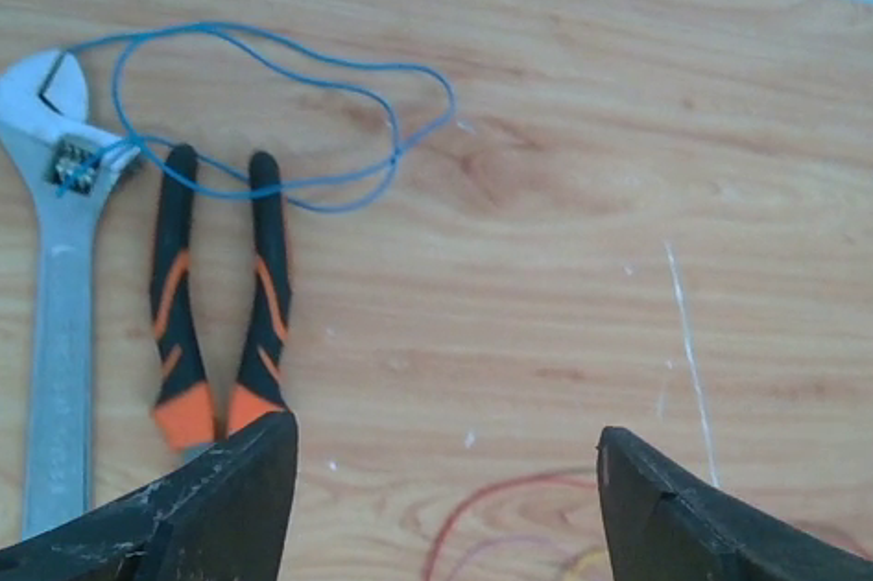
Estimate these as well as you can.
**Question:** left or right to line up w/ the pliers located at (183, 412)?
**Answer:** left

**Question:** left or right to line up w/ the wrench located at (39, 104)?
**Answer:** left

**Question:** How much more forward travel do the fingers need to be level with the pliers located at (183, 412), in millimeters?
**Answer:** 82

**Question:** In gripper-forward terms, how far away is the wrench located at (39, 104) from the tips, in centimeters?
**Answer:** 19.2

